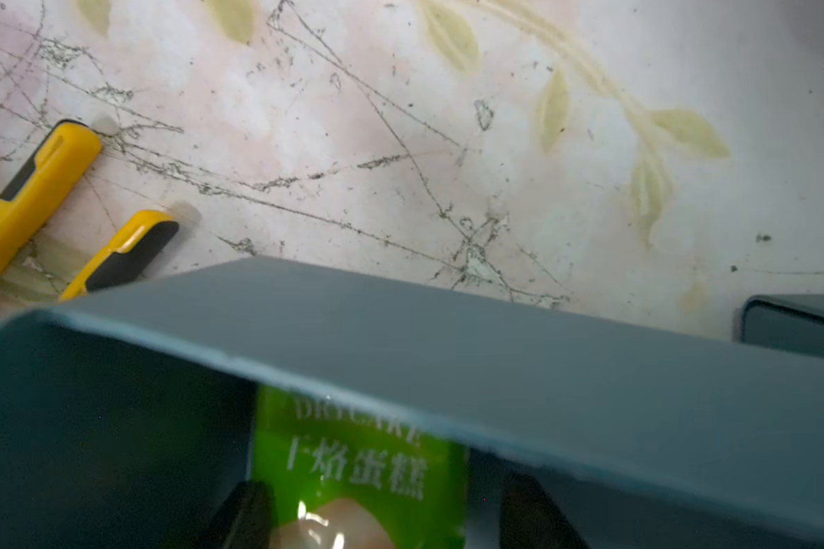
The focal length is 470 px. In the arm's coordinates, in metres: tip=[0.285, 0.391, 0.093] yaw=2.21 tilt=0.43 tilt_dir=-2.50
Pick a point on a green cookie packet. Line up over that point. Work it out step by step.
Green cookie packet: pixel (358, 537)
Going straight down, the gripper lands at: (384, 506)
Error right in the image ≈ -0.005 m
Error up in the image ≈ -0.004 m
Image right, in the arm's axes = (cos(yaw), sin(yaw)) = (cos(2.21), sin(2.21)) = (-0.597, 0.803)
Image up, in the arm's axes = (-sin(yaw), cos(yaw)) = (-0.803, -0.597)
Move = error right × image right + error up × image up = -0.005 × (-0.597, 0.803) + (-0.004) × (-0.803, -0.597) = (0.006, -0.002) m
Target = tip + move = (0.285, 0.391) + (0.006, -0.002) = (0.291, 0.389) m
Length of the move = √(0.006² + (-0.002)²) = 0.006 m
Lined up already (within 0.02 m)? 0.006 < 0.02, so yes
